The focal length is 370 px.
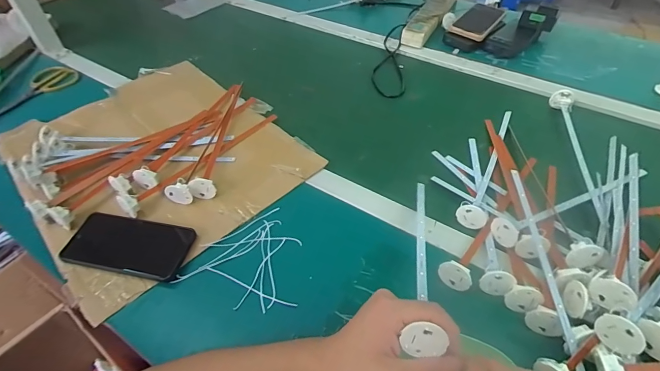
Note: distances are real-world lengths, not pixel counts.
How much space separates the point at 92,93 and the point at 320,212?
695 millimetres

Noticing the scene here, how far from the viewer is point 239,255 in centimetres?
50.1

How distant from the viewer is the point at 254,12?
3.352 ft

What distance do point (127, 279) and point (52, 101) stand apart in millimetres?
573

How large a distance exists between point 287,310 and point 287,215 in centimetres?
14.1

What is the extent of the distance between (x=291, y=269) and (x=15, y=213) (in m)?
0.439

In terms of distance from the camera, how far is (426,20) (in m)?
0.871

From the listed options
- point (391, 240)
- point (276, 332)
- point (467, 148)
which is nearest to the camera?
point (276, 332)

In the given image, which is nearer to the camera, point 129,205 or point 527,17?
point 129,205

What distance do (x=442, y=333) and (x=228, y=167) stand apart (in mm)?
413

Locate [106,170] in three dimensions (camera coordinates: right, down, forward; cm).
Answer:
(-36.1, -2.4, 60.4)

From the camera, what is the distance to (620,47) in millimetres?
839

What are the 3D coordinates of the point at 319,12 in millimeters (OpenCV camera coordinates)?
(-29, -474, 1024)

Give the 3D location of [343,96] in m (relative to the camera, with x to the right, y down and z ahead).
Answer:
(0.027, -0.178, 0.748)

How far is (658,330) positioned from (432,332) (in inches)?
8.63

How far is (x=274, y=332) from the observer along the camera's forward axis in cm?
43.3

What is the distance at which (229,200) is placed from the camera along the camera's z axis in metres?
0.554

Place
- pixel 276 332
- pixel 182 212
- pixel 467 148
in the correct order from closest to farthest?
pixel 276 332
pixel 182 212
pixel 467 148

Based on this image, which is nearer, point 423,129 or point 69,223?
point 69,223

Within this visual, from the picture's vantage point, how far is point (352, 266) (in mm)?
480

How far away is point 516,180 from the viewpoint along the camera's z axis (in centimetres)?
47.6

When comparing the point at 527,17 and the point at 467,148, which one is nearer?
the point at 467,148

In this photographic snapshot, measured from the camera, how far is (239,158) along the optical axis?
615 mm
